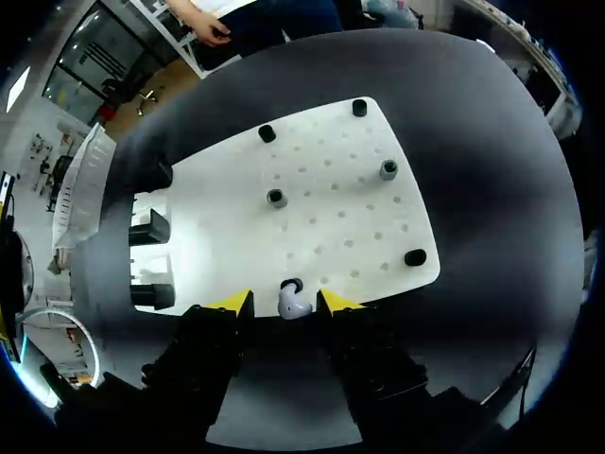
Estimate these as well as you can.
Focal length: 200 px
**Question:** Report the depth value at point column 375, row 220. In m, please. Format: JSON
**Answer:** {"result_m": 0.122}

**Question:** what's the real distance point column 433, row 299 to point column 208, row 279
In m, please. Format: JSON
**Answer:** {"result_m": 0.168}

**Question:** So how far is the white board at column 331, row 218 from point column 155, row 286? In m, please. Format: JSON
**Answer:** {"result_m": 0.145}

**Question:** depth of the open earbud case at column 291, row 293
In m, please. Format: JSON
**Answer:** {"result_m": null}

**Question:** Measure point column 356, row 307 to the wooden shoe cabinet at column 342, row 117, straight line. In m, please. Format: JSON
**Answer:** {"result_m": null}

